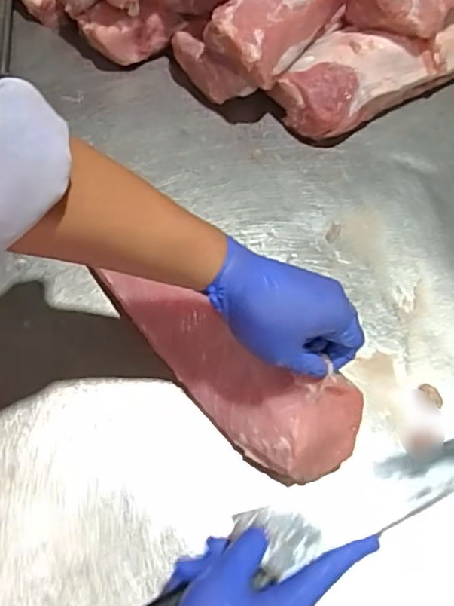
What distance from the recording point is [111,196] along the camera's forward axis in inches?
14.68

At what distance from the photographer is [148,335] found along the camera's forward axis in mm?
535

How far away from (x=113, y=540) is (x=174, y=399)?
0.416 ft

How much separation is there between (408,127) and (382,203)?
128mm

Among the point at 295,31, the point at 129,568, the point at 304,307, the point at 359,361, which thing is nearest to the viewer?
the point at 304,307

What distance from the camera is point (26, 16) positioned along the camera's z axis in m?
0.787

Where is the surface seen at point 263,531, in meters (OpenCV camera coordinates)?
(0.024, 0.155, 0.420)

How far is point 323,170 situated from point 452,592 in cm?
42.1

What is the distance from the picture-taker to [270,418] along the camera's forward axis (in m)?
0.497

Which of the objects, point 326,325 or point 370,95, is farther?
point 370,95

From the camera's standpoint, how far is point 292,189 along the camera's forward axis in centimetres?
65.8

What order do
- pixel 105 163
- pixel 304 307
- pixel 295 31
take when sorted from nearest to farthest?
pixel 105 163 → pixel 304 307 → pixel 295 31

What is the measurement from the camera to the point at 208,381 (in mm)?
519

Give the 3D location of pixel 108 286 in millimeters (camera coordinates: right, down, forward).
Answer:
(-118, -18, 563)

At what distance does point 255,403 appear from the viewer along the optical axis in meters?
0.504

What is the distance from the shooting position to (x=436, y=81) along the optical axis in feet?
2.348

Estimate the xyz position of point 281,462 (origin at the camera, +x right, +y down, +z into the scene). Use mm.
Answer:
(43, 127, 493)

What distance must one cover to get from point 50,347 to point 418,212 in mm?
419

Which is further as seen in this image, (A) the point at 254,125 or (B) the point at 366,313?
(A) the point at 254,125

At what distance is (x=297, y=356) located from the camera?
0.443 metres

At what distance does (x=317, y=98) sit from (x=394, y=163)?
11.8 cm

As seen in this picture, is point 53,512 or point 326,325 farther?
point 53,512

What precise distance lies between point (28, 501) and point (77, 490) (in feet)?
0.139
